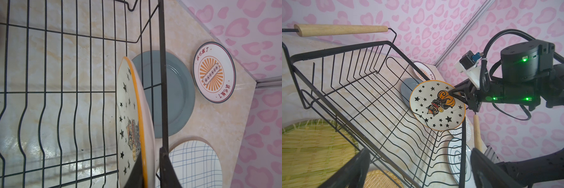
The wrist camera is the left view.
the grey-blue plate @ (179, 95) lateral offset from the gripper axis - right by 8.5 cm
the sunburst plate @ (214, 72) left/right of gripper - right
tool tip to the sunburst plate @ (214, 72) along axis - 31.6 cm
camera-to-grey-blue plate @ (179, 95) distance - 32.4 cm
